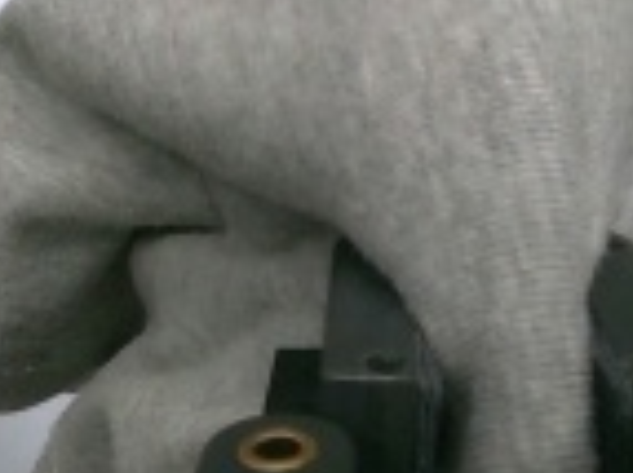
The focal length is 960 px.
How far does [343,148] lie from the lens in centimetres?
8.9

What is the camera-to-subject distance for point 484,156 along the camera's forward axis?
8.4 cm

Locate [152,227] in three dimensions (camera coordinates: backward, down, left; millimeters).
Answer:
(-141, -1, 23)

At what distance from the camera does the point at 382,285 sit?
0.305 feet

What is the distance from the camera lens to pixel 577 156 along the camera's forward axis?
8.6cm

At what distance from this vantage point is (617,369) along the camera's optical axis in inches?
3.09

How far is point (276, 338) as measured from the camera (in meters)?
0.114

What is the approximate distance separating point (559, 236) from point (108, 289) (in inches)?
3.66

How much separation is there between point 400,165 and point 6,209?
0.067 meters

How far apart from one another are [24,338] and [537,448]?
103 mm

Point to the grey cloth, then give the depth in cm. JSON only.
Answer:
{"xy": [436, 68], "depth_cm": 8.5}

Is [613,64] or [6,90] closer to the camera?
[613,64]

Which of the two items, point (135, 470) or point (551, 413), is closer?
point (551, 413)

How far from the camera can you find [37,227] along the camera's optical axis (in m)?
0.136

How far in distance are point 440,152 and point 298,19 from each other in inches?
0.75

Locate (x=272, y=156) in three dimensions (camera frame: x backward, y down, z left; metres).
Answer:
(-0.094, -0.008, 0.004)

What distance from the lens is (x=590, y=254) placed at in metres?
0.088

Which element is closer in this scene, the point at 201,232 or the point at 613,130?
the point at 613,130
